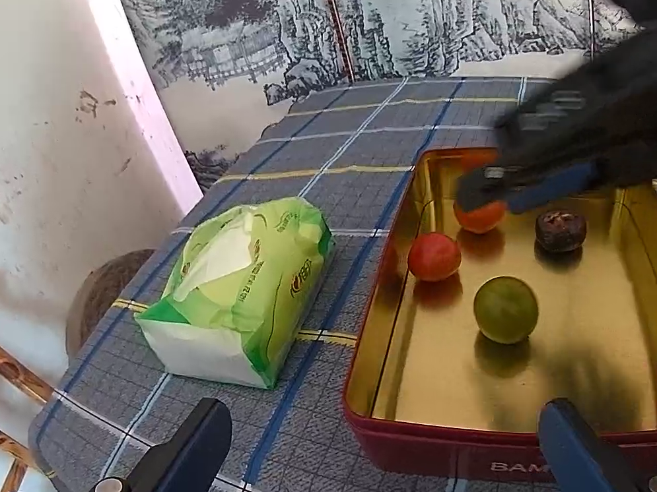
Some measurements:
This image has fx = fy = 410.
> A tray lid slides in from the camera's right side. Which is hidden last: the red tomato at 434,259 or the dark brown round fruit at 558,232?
the red tomato
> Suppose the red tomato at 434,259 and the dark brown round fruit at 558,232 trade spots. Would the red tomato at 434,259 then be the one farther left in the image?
no
